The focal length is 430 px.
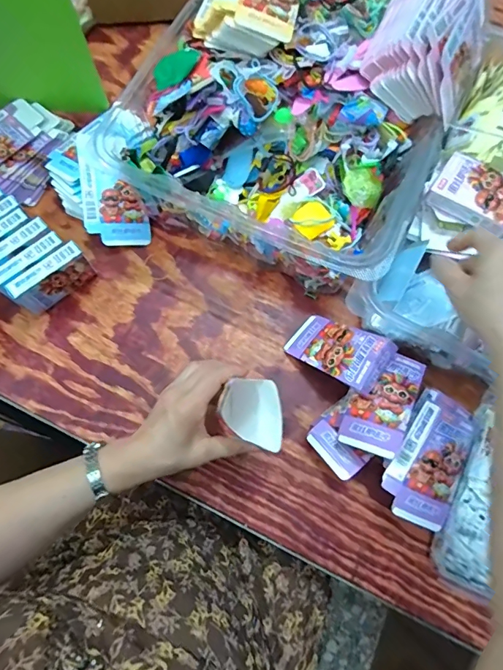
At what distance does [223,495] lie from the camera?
0.500 metres

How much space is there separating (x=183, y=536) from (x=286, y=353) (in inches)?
9.81

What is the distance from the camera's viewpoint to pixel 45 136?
597mm

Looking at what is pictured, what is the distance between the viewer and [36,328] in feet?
1.809

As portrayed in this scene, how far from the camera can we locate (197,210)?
51.0cm

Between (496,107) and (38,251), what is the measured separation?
1.920 feet

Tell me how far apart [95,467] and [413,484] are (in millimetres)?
316

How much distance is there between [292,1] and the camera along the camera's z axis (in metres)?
0.473

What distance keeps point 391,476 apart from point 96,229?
46.6 centimetres

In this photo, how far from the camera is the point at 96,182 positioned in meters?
0.563

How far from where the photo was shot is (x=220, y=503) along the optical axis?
49.7 centimetres

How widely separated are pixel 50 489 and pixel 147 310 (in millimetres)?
248

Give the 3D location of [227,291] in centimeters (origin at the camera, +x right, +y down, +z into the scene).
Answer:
(-3.3, -5.8, 57.3)

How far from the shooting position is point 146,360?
1.784 ft

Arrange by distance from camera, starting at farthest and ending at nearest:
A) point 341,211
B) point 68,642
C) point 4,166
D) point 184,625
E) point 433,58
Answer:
point 4,166 → point 341,211 → point 433,58 → point 184,625 → point 68,642

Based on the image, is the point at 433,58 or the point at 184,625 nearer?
the point at 184,625

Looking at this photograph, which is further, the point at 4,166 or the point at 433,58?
the point at 4,166

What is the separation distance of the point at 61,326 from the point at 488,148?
558 mm

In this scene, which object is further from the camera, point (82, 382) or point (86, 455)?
point (82, 382)

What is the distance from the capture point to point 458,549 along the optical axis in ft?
1.492

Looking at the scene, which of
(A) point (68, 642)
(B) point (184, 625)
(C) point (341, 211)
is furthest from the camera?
(C) point (341, 211)

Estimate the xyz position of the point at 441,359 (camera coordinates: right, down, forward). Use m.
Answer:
(0.220, 0.027, 0.506)

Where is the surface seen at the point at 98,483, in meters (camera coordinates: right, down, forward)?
(-0.139, 0.134, 0.394)
